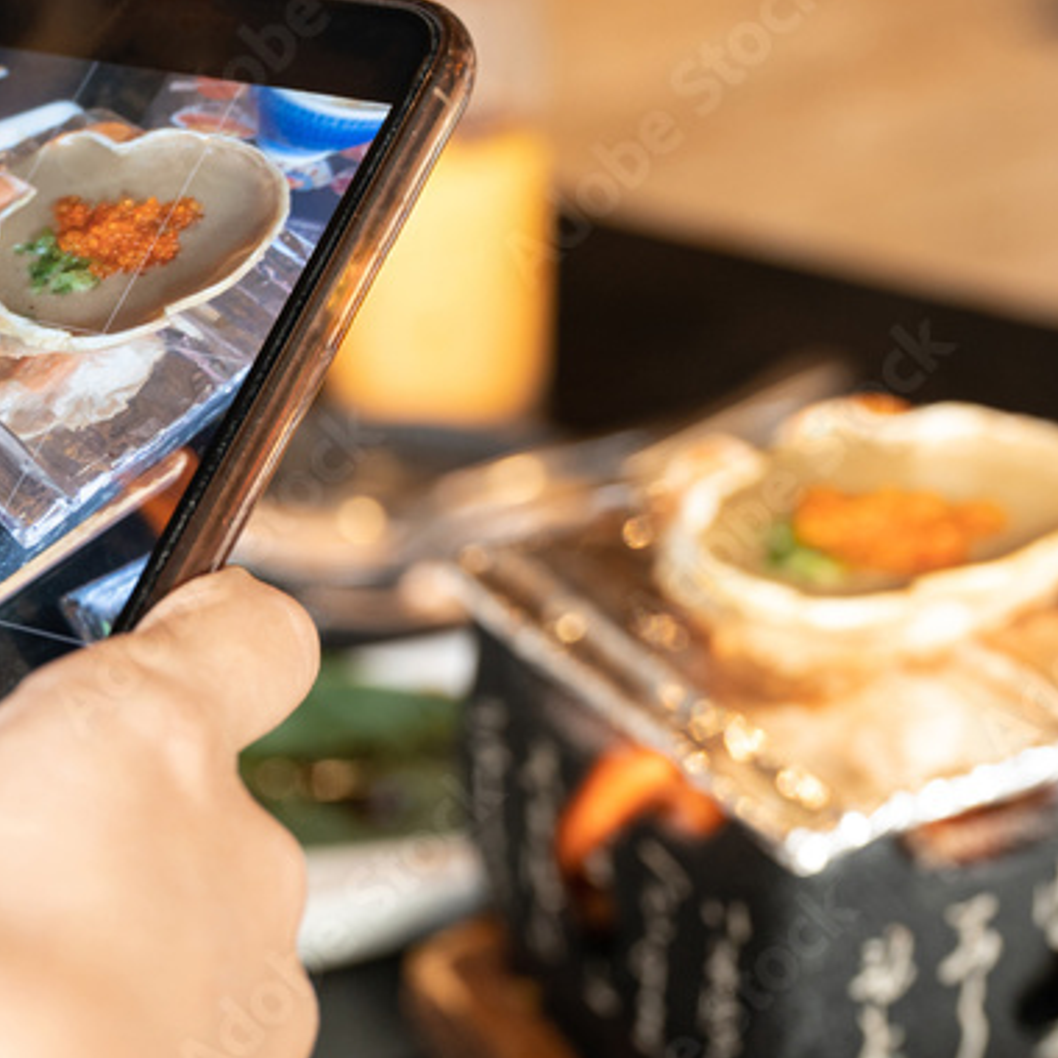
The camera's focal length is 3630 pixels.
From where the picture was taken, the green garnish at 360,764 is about 754 millimetres away.
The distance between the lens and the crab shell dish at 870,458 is 670 millimetres.
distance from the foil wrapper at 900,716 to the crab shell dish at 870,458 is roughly 76 millimetres
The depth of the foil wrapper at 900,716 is 610 millimetres.
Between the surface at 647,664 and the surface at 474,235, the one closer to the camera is the surface at 647,664.
